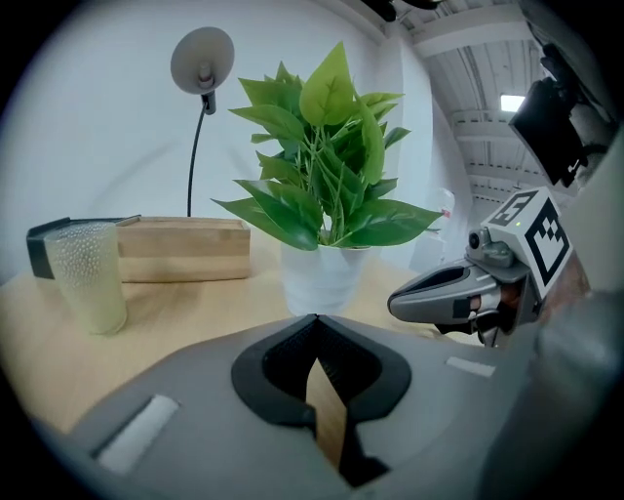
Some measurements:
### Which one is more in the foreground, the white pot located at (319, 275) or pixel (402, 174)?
The white pot located at (319, 275).

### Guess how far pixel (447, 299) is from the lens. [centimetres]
8.4 centimetres.

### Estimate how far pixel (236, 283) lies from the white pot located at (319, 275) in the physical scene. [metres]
0.144 metres.

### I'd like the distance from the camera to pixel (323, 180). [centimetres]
12.5 centimetres.

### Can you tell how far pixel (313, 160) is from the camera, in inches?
4.8 inches.

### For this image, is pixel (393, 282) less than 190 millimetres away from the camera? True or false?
False.

